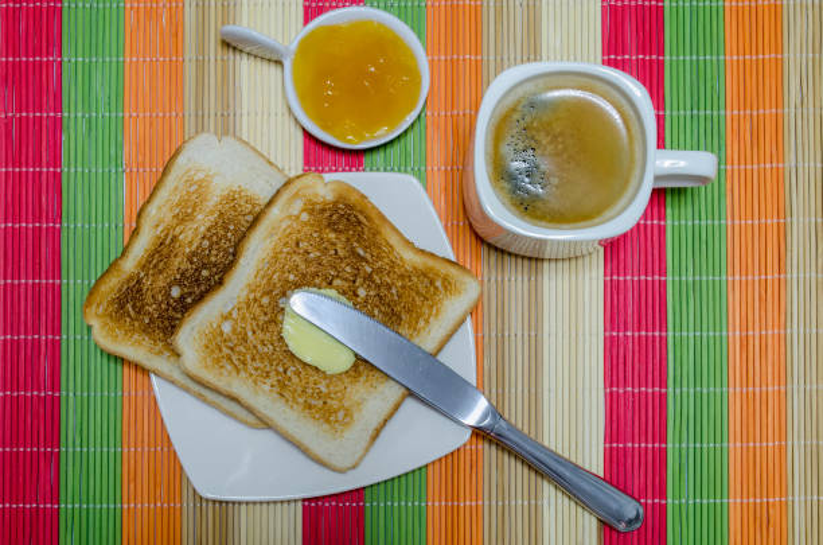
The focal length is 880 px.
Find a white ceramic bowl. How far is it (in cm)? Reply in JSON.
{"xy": [288, 53], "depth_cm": 41.5}
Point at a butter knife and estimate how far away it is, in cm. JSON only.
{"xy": [461, 404], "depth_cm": 40.9}
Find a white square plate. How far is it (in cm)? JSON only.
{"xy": [273, 455], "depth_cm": 41.3}
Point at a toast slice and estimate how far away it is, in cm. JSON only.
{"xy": [343, 265], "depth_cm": 41.5}
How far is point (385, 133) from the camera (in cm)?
41.4
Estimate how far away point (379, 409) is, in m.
0.411
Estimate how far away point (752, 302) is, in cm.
43.5
